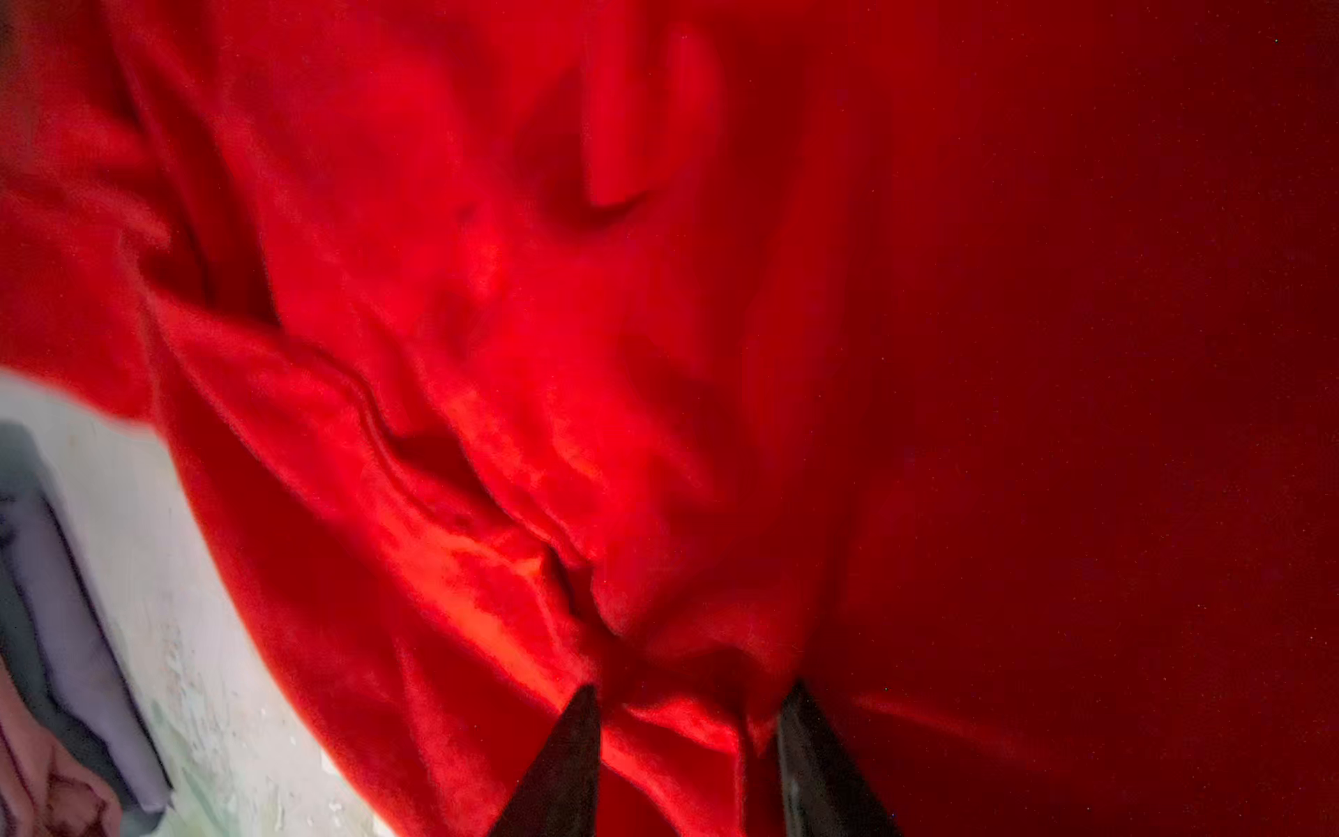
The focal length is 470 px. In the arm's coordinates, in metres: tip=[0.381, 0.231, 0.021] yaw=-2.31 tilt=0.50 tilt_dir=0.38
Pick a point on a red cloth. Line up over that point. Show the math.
Red cloth: at (676, 353)
Where the gripper would land: (680, 695)
Error right in the picture ≈ -0.001 m
Error up in the picture ≈ 0.064 m
Picture right, in the arm's axes = (cos(yaw), sin(yaw)) = (cos(-2.31), sin(-2.31)) = (-0.674, -0.739)
Picture up, in the arm's axes = (-sin(yaw), cos(yaw)) = (0.739, -0.674)
Move = error right × picture right + error up × picture up = -0.001 × (-0.674, -0.739) + 0.064 × (0.739, -0.674) = (0.048, -0.042) m
Goal = tip + move = (0.381, 0.231) + (0.048, -0.042) = (0.429, 0.189) m
Distance to move = √(0.048² + (-0.042)²) = 0.064 m
Already lined up (within 0.02 m)? 0.064 ≥ 0.02, so no
